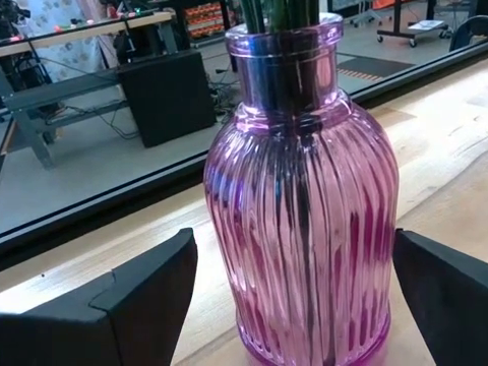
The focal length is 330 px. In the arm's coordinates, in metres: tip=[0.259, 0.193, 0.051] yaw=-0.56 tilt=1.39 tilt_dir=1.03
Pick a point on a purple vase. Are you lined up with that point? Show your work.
Purple vase: at (302, 176)
Where the gripper would land, going straight down: (296, 243)
Offset right in the image: about 0.003 m
Offset up in the image: about -0.005 m, ignoring height (the point only appears above the landing spot because of the viewpoint)
Image right, in the arm's axes = (cos(yaw), sin(yaw)) = (cos(-0.56), sin(-0.56)) = (0.847, -0.531)
Image up, in the arm's axes = (-sin(yaw), cos(yaw)) = (0.531, 0.847)
Move = offset right * image right + offset up * image up = 0.003 * (0.847, -0.531) + (-0.005) * (0.531, 0.847) = (0.000, -0.006) m
New position = tip + move = (0.259, 0.193) + (0.000, -0.006) = (0.259, 0.187) m
Distance to move = sqrt(0.000^2 + (-0.006)^2) = 0.006 m
Lined up (within 0.02 m)? 0.006 < 0.02, so yes
